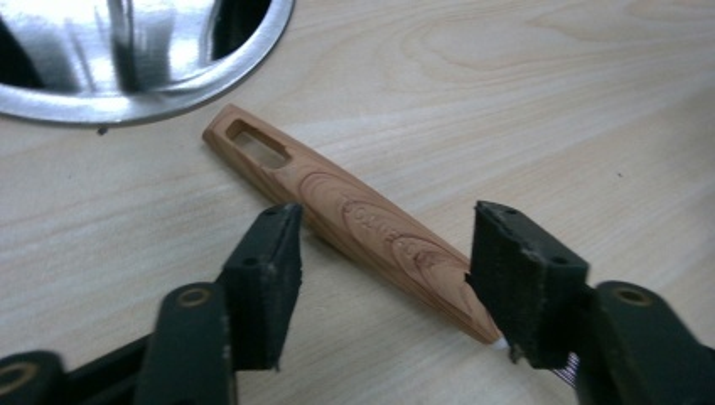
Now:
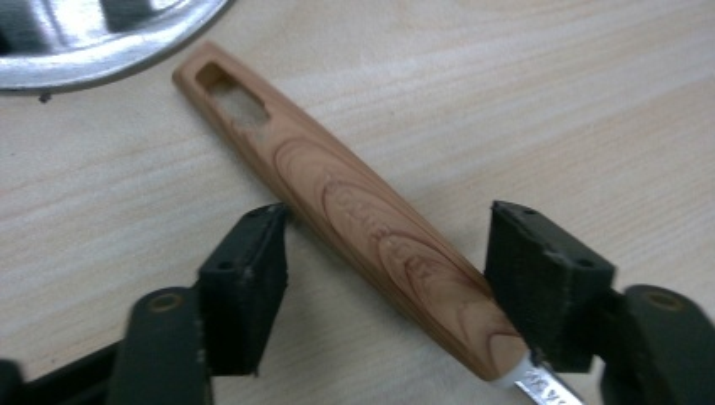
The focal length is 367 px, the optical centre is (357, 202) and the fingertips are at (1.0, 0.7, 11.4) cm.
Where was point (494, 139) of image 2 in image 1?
[461, 174]
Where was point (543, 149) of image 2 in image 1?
[497, 182]
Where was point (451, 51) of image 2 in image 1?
[424, 108]
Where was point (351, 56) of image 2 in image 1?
[352, 109]
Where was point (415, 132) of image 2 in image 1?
[403, 167]
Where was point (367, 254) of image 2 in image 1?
[383, 255]
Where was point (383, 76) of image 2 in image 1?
[377, 125]
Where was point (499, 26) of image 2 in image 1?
[457, 92]
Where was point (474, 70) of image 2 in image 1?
[442, 122]
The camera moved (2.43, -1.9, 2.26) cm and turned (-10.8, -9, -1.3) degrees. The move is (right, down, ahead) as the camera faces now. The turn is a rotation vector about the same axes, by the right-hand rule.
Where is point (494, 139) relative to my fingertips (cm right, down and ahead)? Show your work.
Match in image 1: (461, 174)
Lens distortion: small
With the camera's turn undone = (461, 174) rotated by (10.8, 9, 1.3) degrees = (533, 102)
Shift in x = 533 − 494 = 39 px
Pixels from centre = 533 − 357 = 176 px
Depth = (focal length × move right − pixels from centre × move ahead) ÷ shift = (367 × 2.43 − 176 × 2.26) ÷ 39 = (891.81 − 397.76) ÷ 39 = 494.05 ÷ 39 = 12.7 cm
Right of the camera = (x − centre x) × depth ÷ focal length = (494 − 357) × 12.7 ÷ 367 = 4.7 cm
Down from the camera = (y − centre y) × depth ÷ focal length = (139 − 202) × 12.7 ÷ 367 = -2.2 cm
Offset = (right, down, depth) − fingertips = (4.7, -2.2, 12.7) − (1.0, 0.7, 11.4) = (3.7, -2.9, 1.3) cm
Between the fingers? no
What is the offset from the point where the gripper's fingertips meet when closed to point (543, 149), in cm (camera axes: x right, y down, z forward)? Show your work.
Match in image 1: (497, 182)
Lens distortion: small
With the camera's turn undone = (497, 182) rotated by (10.8, 9, 1.3) degrees = (575, 111)
Shift in y = 111 − 149 = -38 px
Pixels from centre = 111 − 202 = -91 px
Depth = (focal length × move down − pixels from centre × move ahead) ÷ shift = (367 × (-1.9) − (-91) × 2.26) ÷ (-38) = (-697.3 − (-205.66)) ÷ (-38) = -491.64 ÷ (-38) = 12.9 cm
Right of the camera = (x − centre x) × depth ÷ focal length = (543 − 357) × 12.9 ÷ 367 = 6.5 cm
Down from the camera = (y − centre y) × depth ÷ focal length = (149 − 202) × 12.9 ÷ 367 = -1.9 cm
Offset = (right, down, depth) − fingertips = (6.5, -1.9, 12.9) − (1.0, 0.7, 11.4) = (5.5, -2.6, 1.5) cm
Between the fingers? no
